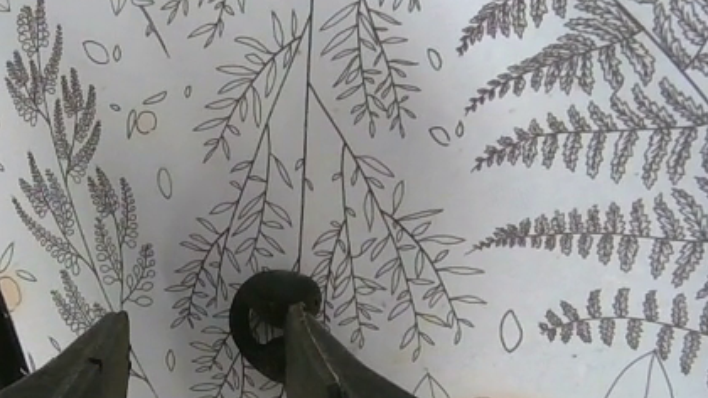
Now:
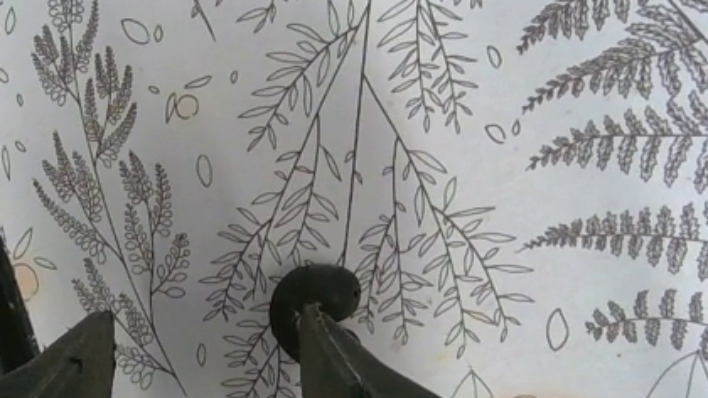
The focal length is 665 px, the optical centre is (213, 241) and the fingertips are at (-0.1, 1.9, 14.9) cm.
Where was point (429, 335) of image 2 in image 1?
[385, 338]
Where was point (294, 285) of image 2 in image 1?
[256, 291]
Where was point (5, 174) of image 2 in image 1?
out of view
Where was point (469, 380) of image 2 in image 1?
[426, 383]
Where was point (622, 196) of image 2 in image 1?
[569, 194]
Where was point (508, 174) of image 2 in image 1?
[454, 176]
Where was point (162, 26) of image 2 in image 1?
[120, 45]
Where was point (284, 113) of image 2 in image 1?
[235, 125]
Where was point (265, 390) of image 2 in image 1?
[231, 394]
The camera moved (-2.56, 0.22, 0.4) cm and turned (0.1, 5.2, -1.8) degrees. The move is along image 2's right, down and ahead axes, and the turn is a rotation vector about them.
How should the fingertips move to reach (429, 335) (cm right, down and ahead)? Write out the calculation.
Match in image 1: (385, 338)
Lens distortion: small
Corrected for the turn = (385, 338) rotated by (-0.1, -5.2, 1.8) degrees = (319, 342)
Disparity in x = 319 - 429 = -110 px
Pixels from centre = 319 - 213 = 106 px
Depth = (focal length * move right - pixels from centre * move ahead) / disparity = (665 * (-2.56) - 106 * 0.4) / (-110) = (-1702.4 - 42.4) / (-110) = -1744.8 / (-110) = 15.9 cm
Right of the camera = (x - centre x) * depth / focal length = (429 - 213) * 15.9 / 665 = 5.2 cm
Down from the camera = (y - centre y) * depth / focal length = (335 - 241) * 15.9 / 665 = 2.2 cm
From the fingertips = (right, down, depth) - fingertips = (5.2, 2.2, 15.9) - (-0.1, 1.9, 14.9) = (5.3, 0.3, 1.0) cm
Would closing now pinch that exact spot? no
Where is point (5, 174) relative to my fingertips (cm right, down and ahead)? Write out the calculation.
Match in image 1: out of view, so can't triangulate
Estimated depth: about 18.3 cm
Right of the camera = (x - centre x) * depth / focal length = (5 - 213) * 18.3 / 665 = -5.7 cm
Down from the camera = (y - centre y) * depth / focal length = (174 - 241) * 18.3 / 665 = -1.8 cm
From the fingertips = (right, down, depth) - fingertips = (-5.7, -1.8, 18.3) - (-0.1, 1.9, 14.9) = (-5.6, -3.7, 3.4) cm
Would closing now pinch that exact spot? no
